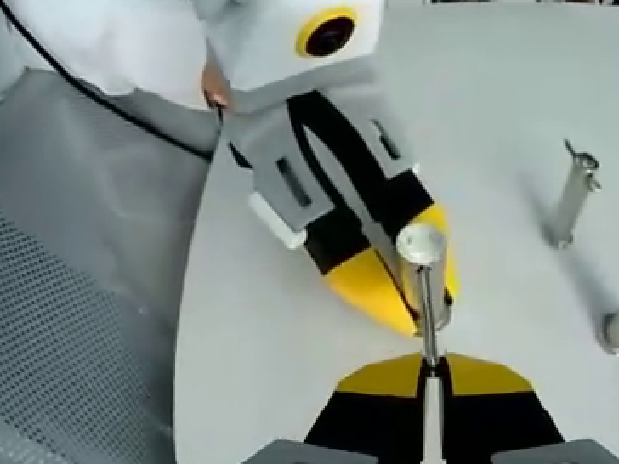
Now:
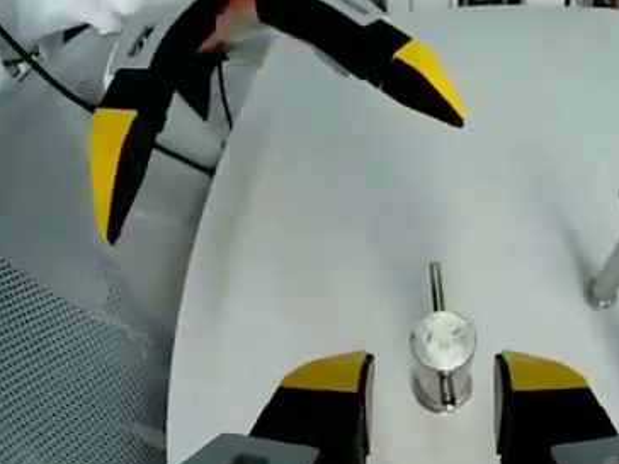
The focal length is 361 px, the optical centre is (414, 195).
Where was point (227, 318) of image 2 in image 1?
[226, 275]
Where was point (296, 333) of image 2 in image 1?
[291, 282]
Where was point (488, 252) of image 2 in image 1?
[458, 206]
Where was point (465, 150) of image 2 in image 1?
[435, 126]
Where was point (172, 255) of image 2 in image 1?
[171, 230]
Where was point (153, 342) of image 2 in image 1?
[154, 310]
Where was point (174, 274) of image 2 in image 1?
[173, 247]
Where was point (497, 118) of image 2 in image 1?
[464, 98]
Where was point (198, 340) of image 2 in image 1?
[199, 297]
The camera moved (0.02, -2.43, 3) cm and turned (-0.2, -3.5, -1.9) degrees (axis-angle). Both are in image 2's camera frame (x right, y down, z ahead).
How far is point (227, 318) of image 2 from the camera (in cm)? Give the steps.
Same point in image 1: (226, 275)
Lens distortion: too large to triangulate
Estimated depth ~ 17.4 cm
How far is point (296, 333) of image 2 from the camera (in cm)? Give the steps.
Same point in image 1: (291, 282)
Lens distortion: too large to triangulate
Estimated depth ~ 16.9 cm
